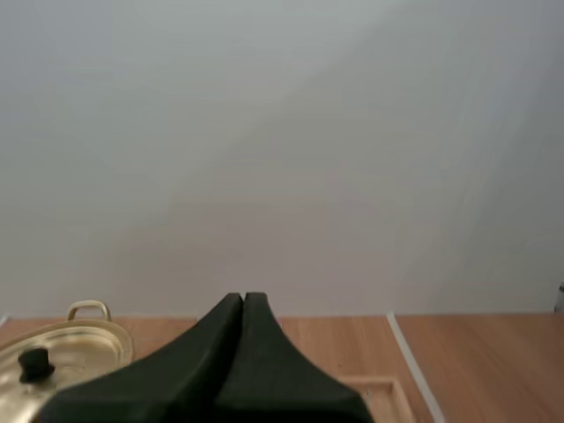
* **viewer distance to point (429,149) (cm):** 45.8
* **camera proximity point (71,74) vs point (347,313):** point (71,74)
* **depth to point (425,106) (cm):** 43.9
